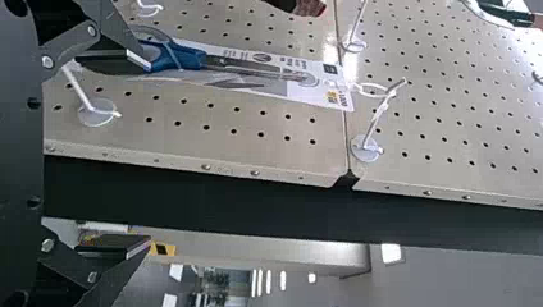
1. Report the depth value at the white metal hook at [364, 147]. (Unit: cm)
30.8
